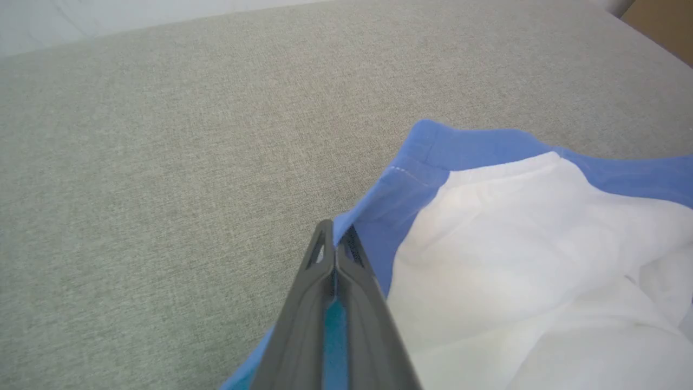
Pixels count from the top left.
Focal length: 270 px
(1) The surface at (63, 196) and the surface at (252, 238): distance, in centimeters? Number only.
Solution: 12.1
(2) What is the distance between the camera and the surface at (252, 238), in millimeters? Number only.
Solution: 150
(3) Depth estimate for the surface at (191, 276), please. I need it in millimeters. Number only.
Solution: 138
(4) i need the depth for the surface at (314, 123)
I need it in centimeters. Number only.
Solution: 19.8
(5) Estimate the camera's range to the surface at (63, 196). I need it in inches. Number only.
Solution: 6.1
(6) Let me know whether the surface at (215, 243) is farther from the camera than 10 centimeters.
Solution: yes
